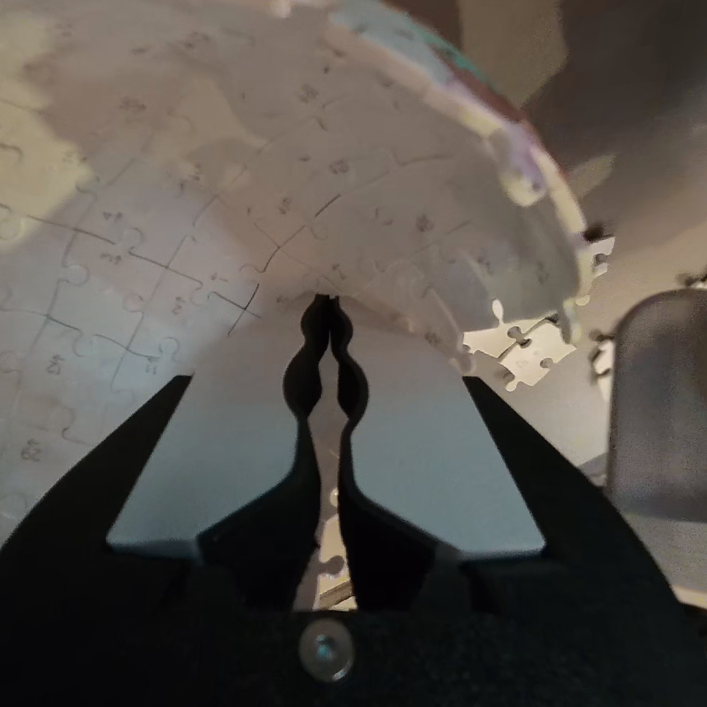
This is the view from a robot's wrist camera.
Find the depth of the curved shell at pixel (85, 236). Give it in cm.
Somewhere near 10.3 centimetres.
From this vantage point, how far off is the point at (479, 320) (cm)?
I'd estimate 10.1 centimetres.
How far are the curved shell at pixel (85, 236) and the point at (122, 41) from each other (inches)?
Best guess: 2.1 inches.
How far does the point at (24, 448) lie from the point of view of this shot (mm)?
I'd estimate 112 millimetres.
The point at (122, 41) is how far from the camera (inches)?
It's roughly 2.4 inches from the lens.
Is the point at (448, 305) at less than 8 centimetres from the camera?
No.
